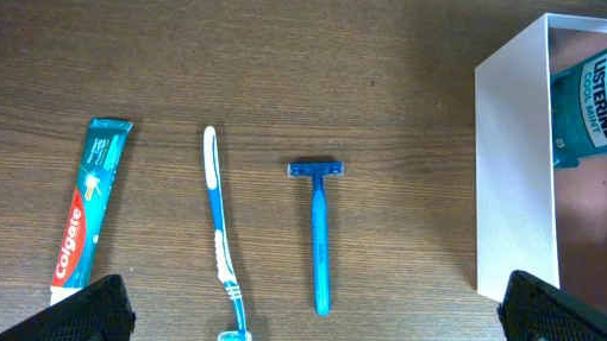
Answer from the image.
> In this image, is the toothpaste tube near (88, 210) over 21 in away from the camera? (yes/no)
No
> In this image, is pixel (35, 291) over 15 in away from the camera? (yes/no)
No
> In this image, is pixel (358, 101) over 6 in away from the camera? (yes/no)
Yes
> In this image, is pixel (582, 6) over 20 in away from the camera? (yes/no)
No
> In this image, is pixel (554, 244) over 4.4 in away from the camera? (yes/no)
Yes
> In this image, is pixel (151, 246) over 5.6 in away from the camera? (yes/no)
Yes
